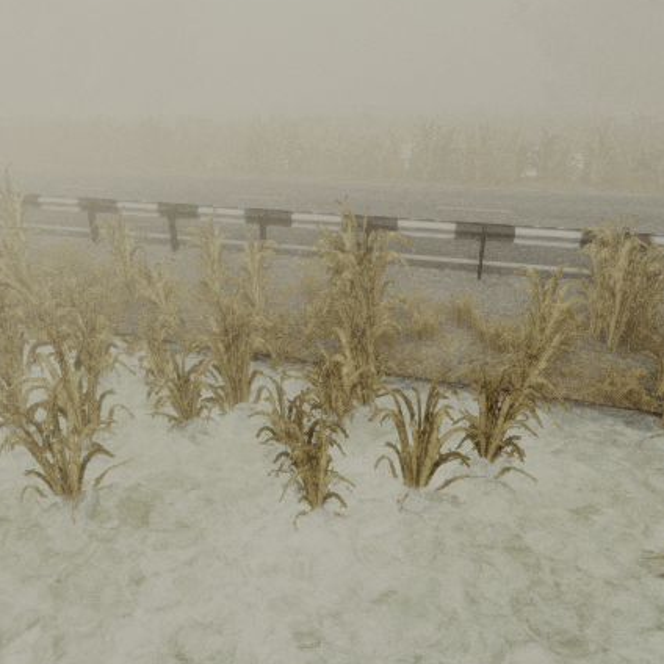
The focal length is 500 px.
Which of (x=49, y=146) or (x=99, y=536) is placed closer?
(x=99, y=536)

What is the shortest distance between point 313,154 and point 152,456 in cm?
1668

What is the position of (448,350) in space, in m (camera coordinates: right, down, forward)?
(1.51, 0.21, 6.48)

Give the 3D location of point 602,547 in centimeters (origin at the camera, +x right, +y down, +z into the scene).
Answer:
(249, 196, 470)

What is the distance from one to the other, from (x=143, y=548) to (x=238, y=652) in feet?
4.61

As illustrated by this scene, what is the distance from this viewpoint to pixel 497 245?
381 inches

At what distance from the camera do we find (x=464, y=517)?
5043mm

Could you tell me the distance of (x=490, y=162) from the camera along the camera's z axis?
1668 centimetres

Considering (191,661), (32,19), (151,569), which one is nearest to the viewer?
(191,661)

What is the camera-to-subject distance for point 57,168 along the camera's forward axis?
20.4m

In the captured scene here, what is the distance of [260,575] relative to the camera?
4.52 metres

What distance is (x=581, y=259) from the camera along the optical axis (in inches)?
351

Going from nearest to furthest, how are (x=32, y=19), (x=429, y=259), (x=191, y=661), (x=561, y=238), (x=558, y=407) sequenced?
(x=191, y=661)
(x=558, y=407)
(x=561, y=238)
(x=429, y=259)
(x=32, y=19)

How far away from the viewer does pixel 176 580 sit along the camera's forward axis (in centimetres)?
450

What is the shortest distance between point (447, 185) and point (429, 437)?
1355 cm

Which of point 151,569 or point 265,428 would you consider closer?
point 151,569

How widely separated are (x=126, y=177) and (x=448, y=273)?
43.4 ft

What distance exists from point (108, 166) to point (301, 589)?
20528 millimetres

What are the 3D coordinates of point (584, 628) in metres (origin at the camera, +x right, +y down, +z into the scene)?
(1.98, 2.31, 4.05)

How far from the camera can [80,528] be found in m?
4.82

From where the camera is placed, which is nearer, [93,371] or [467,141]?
[93,371]

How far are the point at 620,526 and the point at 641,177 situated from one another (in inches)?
599

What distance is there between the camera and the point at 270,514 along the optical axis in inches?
202
